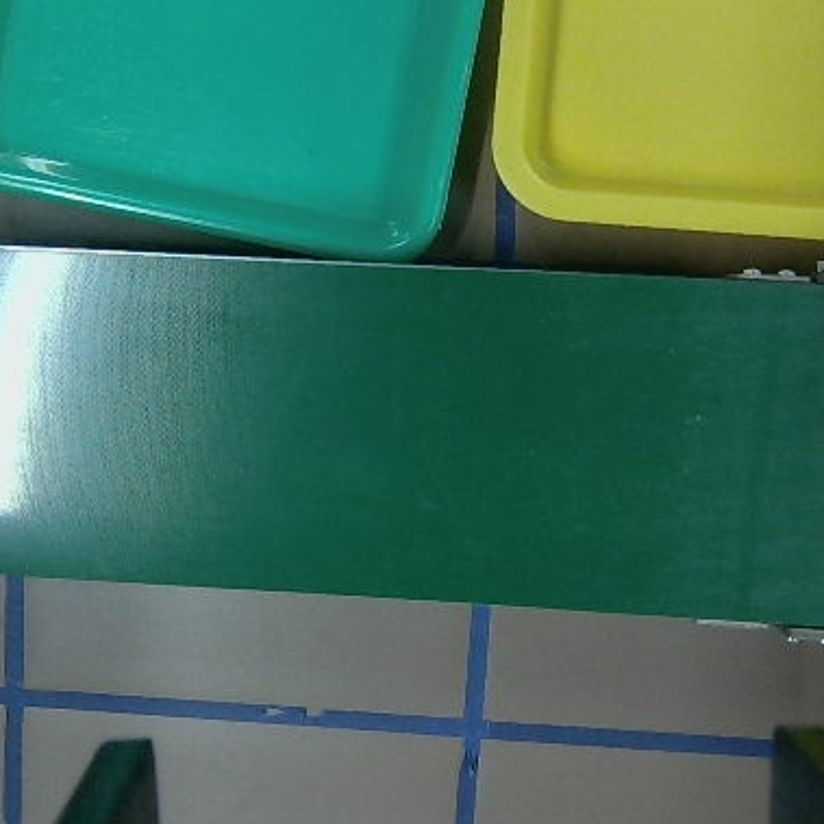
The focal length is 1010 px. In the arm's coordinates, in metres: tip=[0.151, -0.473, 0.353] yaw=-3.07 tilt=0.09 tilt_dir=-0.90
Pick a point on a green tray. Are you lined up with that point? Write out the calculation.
Green tray: at (231, 53)
Spot straight below the gripper: (447, 500)
Gap right in the image ≈ -0.102 m
Gap up in the image ≈ 0.216 m
Image right, in the arm's axes = (cos(yaw), sin(yaw)) = (cos(-3.07), sin(-3.07)) = (-0.997, -0.072)
Image up, in the arm's axes = (-sin(yaw), cos(yaw)) = (0.072, -0.997)
Move = gap right × image right + gap up × image up = -0.102 × (-0.997, -0.072) + 0.216 × (0.072, -0.997) = (0.117, -0.208) m
New position = tip + move = (0.151, -0.473) + (0.117, -0.208) = (0.268, -0.681) m
Length of the move = √(0.117² + (-0.208)²) = 0.239 m
Lined up (within 0.02 m)? 0.239 ≥ 0.02, so no
